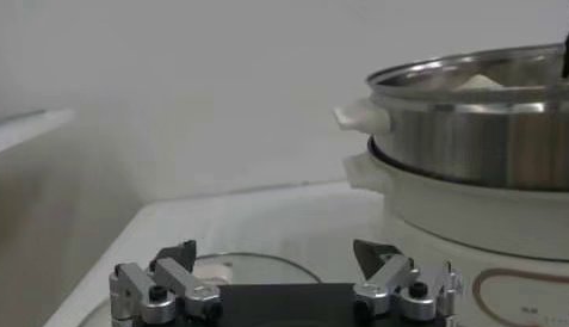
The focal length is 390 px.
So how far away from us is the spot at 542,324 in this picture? That's 311 millimetres.
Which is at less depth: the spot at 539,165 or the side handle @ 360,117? the spot at 539,165
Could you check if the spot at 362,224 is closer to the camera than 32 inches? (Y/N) Y
